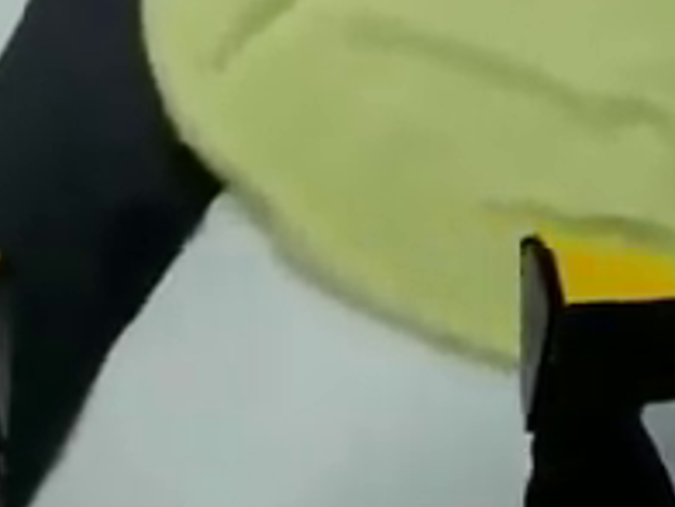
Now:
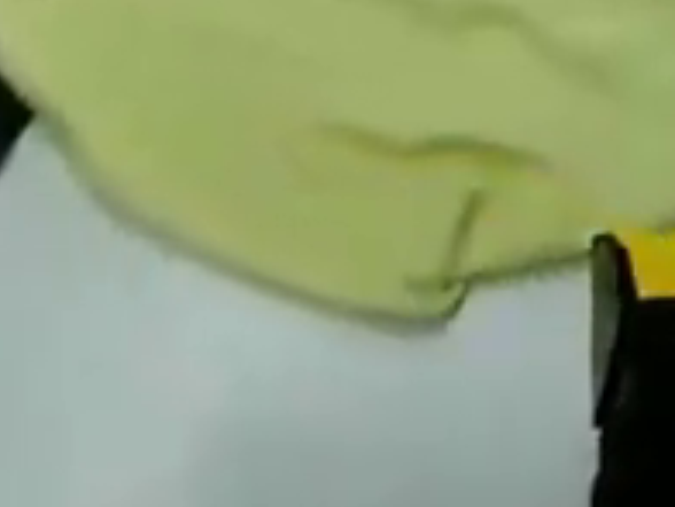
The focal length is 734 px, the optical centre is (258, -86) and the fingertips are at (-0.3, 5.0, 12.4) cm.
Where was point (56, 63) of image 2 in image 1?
[243, 139]
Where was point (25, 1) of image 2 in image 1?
[207, 76]
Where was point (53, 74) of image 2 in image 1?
[240, 148]
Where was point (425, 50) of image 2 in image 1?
[579, 142]
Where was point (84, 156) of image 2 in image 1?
[276, 229]
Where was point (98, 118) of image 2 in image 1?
[286, 194]
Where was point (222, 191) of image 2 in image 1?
[404, 262]
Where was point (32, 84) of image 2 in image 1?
[223, 158]
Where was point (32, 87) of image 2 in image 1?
[223, 161]
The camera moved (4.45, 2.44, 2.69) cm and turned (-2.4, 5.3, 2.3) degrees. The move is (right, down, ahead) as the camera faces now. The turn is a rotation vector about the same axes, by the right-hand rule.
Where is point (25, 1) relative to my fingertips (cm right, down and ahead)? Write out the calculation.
Same point in image 1: (207, 76)
Lens distortion: too large to triangulate
Depth by eye ≈ 27.9 cm
Right of the camera ≈ -9.2 cm
Down from the camera ≈ 3.5 cm
Offset = (right, down, depth) - fingertips = (-9.2, 3.5, 27.9) - (-0.3, 5.0, 12.4) = (-8.9, -1.5, 15.5) cm
Would closing now pinch that exact spot? no
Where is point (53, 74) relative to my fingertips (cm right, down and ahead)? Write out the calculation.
Same point in image 1: (240, 148)
Lens distortion: too large to triangulate
Depth by eye ≈ 24.8 cm
Right of the camera ≈ -7.3 cm
Down from the camera ≈ 5.7 cm
Offset = (right, down, depth) - fingertips = (-7.3, 5.7, 24.8) - (-0.3, 5.0, 12.4) = (-7.0, 0.7, 12.4) cm
Would closing now pinch that exact spot? no
